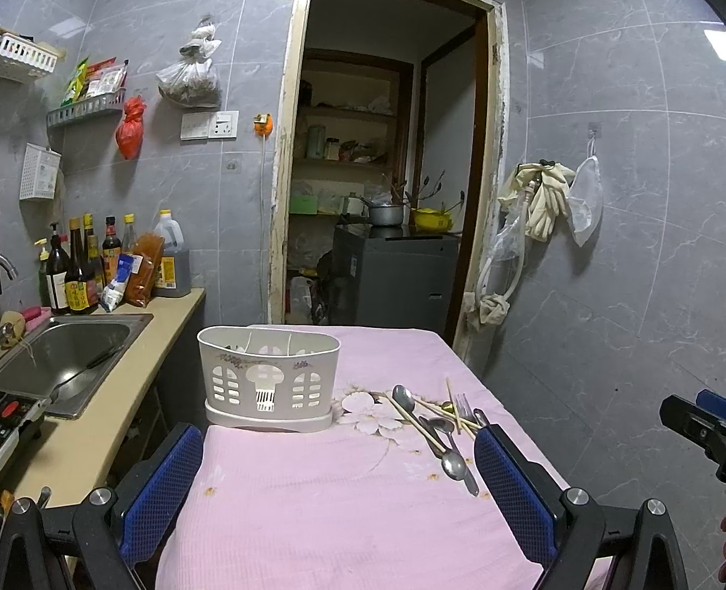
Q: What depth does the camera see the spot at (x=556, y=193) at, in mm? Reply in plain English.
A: From the lens, the spot at (x=556, y=193) is about 838mm away.
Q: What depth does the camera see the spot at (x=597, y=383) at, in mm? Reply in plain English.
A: From the lens, the spot at (x=597, y=383) is about 723mm away.
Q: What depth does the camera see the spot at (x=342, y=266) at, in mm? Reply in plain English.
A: From the lens, the spot at (x=342, y=266) is about 1678mm away.
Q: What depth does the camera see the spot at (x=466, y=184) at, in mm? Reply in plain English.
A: From the lens, the spot at (x=466, y=184) is about 1524mm away.
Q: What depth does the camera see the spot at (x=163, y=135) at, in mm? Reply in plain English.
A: From the lens, the spot at (x=163, y=135) is about 763mm away.
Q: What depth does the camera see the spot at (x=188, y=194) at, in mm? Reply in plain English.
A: From the lens, the spot at (x=188, y=194) is about 843mm away.
